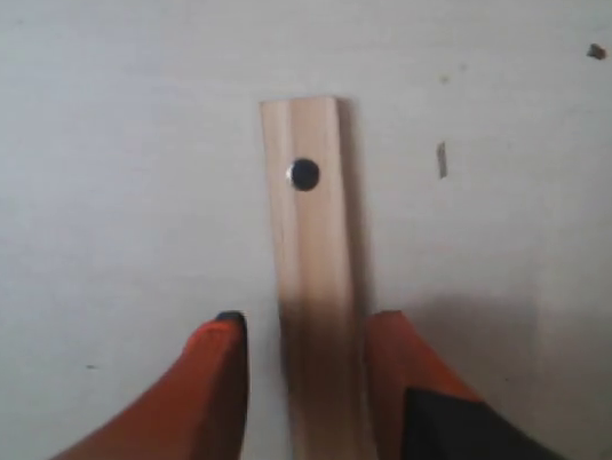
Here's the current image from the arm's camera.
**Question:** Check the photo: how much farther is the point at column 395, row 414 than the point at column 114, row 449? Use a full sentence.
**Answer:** The extra depth of the point at column 395, row 414 over the point at column 114, row 449 is 1 inch.

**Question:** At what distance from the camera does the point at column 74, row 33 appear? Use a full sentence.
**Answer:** In this image, the depth of the point at column 74, row 33 is roughly 5 inches.

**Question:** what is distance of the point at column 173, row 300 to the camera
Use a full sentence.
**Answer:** In camera coordinates, the point at column 173, row 300 has a depth of 5 inches.

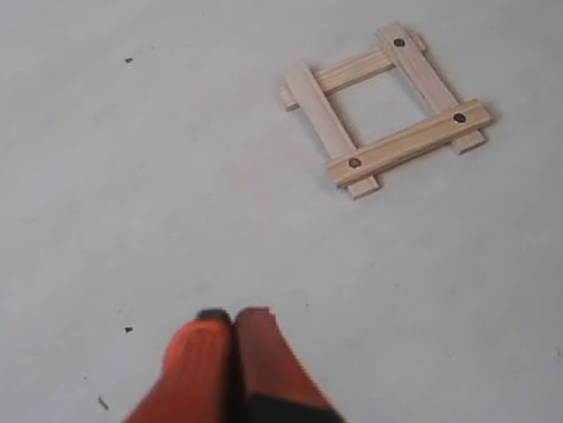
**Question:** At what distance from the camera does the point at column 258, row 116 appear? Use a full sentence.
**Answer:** In this image, the depth of the point at column 258, row 116 is roughly 17 inches.

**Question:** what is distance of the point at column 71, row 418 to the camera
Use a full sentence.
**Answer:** In camera coordinates, the point at column 71, row 418 has a depth of 14 inches.

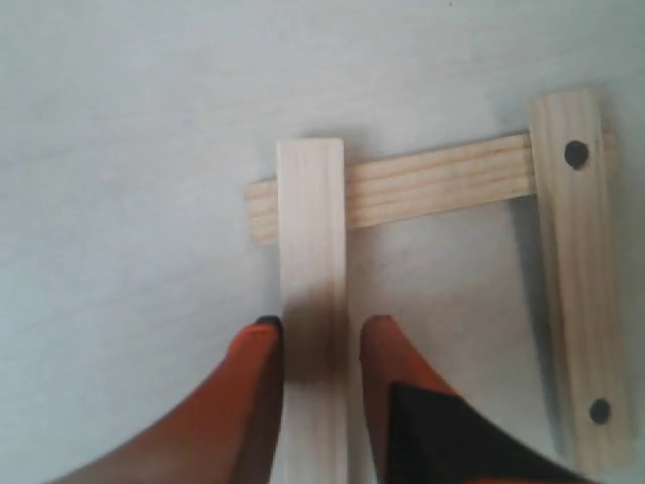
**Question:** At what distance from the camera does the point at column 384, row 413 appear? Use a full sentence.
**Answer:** In this image, the depth of the point at column 384, row 413 is roughly 4 inches.

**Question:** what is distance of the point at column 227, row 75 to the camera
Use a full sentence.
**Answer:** In camera coordinates, the point at column 227, row 75 has a depth of 5 inches.

